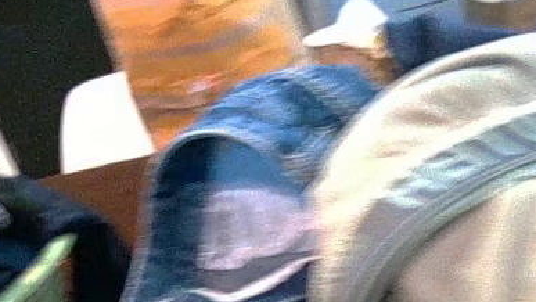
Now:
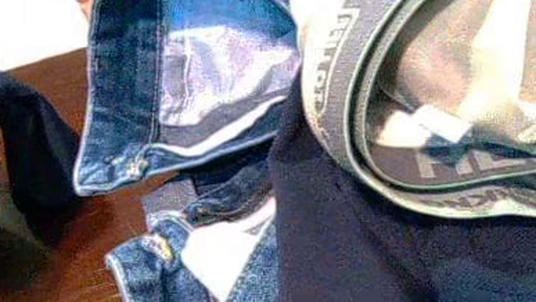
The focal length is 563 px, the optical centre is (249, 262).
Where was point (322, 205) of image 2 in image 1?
out of view
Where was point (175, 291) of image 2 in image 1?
out of view
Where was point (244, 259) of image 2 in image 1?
out of view
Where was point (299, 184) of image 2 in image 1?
out of view
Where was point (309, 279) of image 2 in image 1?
out of view
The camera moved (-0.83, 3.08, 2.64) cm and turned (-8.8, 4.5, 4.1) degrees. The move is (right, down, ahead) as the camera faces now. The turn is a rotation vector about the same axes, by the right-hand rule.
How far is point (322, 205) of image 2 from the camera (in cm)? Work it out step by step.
In image 1: out of view, so can't triangulate
Depth ~ 19.5 cm
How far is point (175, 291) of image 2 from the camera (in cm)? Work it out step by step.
In image 1: out of view, so can't triangulate
Depth ~ 22.0 cm
